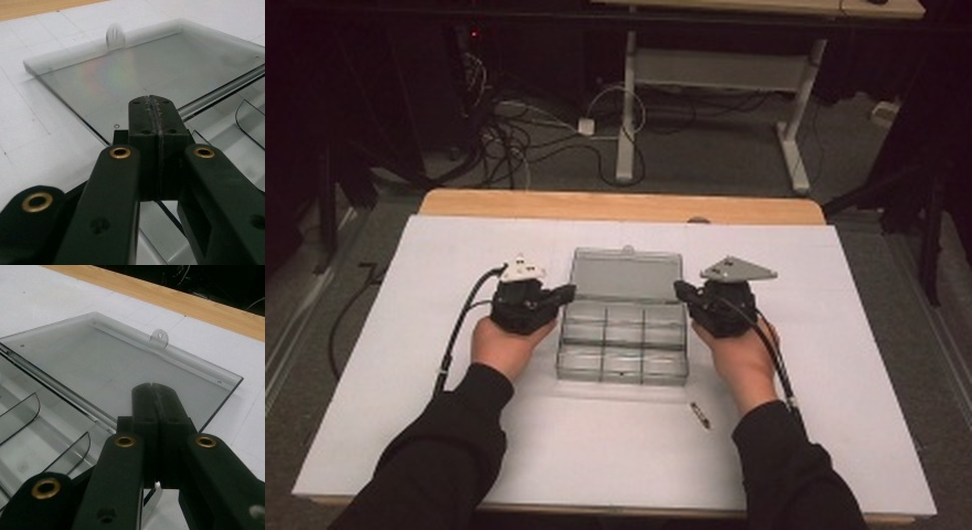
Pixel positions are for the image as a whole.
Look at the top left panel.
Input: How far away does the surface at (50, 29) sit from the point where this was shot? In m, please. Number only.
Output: 0.247
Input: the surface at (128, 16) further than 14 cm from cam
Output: Yep.
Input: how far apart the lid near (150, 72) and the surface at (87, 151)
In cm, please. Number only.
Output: 10.7
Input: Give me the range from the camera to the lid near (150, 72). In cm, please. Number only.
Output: 22.8
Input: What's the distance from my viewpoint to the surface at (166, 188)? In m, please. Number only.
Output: 0.068
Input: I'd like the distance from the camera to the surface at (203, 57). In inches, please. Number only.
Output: 10.2
